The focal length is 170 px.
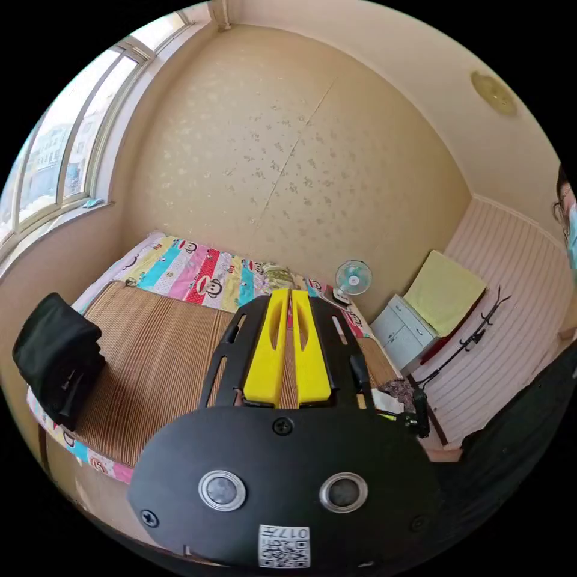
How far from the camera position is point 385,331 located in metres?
3.014

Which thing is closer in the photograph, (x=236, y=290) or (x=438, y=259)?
(x=236, y=290)

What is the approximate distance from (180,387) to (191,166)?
2.192 m

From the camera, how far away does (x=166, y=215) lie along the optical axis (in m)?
1.650

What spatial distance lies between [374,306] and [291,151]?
295.8 centimetres

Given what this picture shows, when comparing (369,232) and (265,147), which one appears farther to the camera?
(369,232)

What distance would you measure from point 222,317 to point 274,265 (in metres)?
1.112

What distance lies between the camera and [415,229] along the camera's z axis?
229.0 centimetres

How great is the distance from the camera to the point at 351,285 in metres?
2.212

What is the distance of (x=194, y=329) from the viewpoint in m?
1.065

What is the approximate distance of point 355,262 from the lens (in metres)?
2.071

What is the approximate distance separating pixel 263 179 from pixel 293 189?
376mm

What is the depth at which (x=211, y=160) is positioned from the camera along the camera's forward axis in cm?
143.4

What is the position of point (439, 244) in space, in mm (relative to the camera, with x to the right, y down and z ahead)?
(2931, -1004, 2514)

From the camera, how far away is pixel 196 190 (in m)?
1.588

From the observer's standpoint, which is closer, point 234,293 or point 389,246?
point 234,293

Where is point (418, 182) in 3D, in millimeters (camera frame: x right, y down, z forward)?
(1967, -1752, 1822)

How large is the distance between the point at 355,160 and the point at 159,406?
2.904 meters

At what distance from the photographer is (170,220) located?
1704 millimetres

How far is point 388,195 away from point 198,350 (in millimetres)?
2842

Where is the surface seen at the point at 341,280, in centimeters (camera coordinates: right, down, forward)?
(68.1, -19.8, 225.7)
